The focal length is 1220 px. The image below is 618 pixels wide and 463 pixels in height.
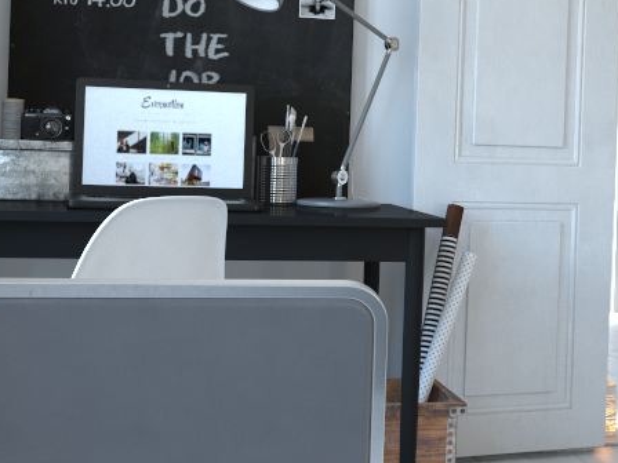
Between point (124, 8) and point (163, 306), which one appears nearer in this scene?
point (163, 306)

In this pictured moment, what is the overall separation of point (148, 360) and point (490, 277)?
8.14 ft

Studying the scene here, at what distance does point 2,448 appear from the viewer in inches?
47.8

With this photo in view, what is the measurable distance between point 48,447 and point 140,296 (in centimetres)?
17

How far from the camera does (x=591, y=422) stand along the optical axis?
3.73 meters

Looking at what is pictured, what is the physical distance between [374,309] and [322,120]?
7.78ft

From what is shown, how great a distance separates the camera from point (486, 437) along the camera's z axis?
3.63 meters

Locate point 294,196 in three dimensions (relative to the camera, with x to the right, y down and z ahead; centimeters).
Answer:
(-4, -10, 333)

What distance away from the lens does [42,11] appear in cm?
343

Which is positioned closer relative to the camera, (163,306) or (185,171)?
(163,306)

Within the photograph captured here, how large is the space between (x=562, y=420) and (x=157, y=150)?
1.49 meters

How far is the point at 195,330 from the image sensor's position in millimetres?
1203

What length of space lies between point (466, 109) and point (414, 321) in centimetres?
84

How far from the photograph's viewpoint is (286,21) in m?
3.52

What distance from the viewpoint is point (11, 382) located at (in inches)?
47.0

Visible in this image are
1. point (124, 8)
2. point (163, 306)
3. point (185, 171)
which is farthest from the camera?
point (124, 8)

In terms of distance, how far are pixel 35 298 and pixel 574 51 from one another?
273 cm

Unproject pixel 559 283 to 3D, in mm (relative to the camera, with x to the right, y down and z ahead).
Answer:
(758, 158, 3669)

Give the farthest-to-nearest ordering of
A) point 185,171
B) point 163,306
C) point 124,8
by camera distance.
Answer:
point 124,8, point 185,171, point 163,306

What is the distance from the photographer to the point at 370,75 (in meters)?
3.63

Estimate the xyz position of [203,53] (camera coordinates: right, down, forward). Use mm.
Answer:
(-297, -508, 3498)

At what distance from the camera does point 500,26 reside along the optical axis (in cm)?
353

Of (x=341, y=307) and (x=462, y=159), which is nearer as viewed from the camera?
(x=341, y=307)
